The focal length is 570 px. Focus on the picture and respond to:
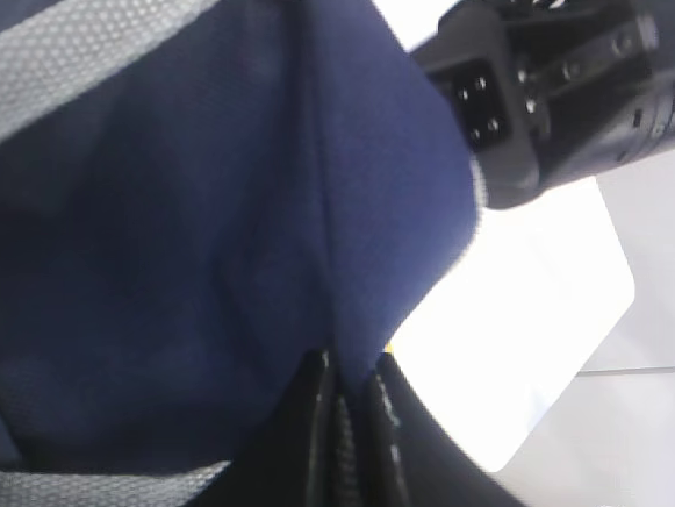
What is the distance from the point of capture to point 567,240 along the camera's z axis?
0.659 metres

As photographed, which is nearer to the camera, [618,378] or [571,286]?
[571,286]

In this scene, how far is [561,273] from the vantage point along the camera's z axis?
2.085 ft

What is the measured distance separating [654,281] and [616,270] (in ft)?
0.397

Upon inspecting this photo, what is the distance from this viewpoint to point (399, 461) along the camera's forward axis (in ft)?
0.255

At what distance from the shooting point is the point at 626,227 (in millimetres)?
799

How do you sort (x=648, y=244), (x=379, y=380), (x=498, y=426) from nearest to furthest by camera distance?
1. (x=379, y=380)
2. (x=498, y=426)
3. (x=648, y=244)

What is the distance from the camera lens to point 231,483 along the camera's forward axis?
73 millimetres

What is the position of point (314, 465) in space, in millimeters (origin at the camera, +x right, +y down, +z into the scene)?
(-3, 29, 78)

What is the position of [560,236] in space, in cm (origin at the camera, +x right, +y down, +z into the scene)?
(25.3, -1.9, 65.1)

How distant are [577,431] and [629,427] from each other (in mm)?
87

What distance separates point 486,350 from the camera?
0.515 meters

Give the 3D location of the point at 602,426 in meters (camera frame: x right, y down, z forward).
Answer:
(0.431, 0.281, 0.944)

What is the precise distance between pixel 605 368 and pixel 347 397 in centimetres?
92.1

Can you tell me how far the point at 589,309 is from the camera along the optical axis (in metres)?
0.663

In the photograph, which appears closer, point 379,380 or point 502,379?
point 379,380

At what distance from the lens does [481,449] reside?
1.587 feet

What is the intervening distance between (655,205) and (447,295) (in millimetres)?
436

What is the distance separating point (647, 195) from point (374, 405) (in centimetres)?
79.3

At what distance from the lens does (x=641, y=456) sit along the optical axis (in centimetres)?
92.1

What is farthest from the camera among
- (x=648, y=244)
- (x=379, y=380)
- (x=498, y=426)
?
(x=648, y=244)

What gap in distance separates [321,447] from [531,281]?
0.543 meters

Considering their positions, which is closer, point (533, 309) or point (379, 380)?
point (379, 380)
